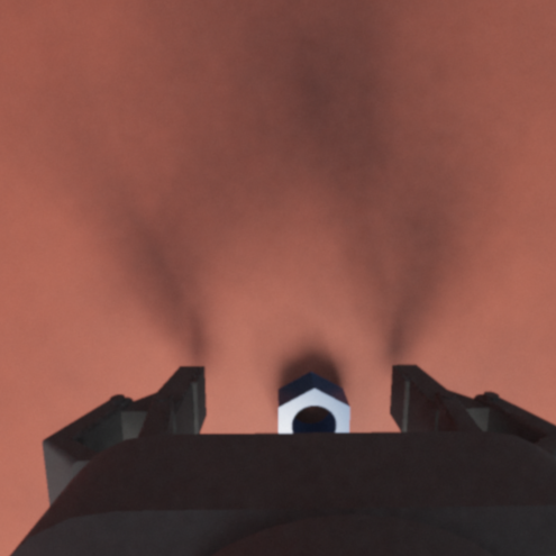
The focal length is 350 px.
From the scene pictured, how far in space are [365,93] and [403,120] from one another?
0.064 feet

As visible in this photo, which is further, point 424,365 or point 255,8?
point 424,365

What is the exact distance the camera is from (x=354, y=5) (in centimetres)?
13.9

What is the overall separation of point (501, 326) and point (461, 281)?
31 mm

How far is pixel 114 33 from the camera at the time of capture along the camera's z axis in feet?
0.463

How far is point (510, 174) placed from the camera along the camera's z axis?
5.97 inches

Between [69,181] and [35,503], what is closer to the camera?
[69,181]

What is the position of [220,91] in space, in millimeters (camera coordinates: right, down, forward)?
(-23, -76, 145)

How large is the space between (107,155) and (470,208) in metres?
0.159

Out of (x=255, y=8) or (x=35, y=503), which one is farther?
(x=35, y=503)

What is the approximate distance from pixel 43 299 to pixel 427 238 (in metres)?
0.178

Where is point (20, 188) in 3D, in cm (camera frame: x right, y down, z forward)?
(-11.1, -3.9, 15.2)

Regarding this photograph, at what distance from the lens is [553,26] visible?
0.141 metres

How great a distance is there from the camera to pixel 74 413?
17.2 centimetres

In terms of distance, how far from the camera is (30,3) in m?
0.139

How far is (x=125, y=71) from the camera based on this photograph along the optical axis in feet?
0.471

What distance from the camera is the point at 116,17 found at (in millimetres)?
140
